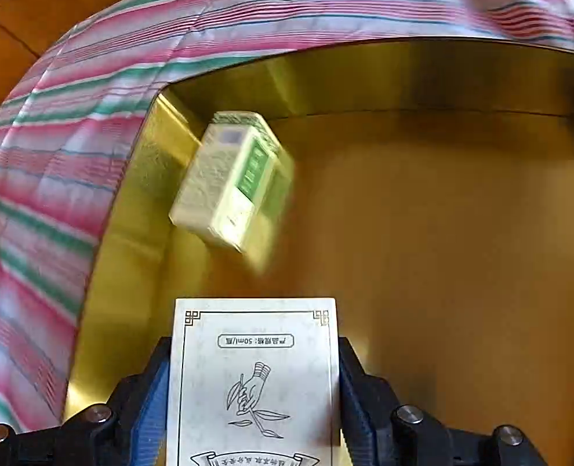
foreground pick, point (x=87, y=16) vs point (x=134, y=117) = point (x=134, y=117)
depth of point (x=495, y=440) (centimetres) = 6
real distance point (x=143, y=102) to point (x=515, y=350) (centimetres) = 33
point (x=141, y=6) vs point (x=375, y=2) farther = point (x=141, y=6)
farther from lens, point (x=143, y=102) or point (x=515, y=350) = point (x=143, y=102)
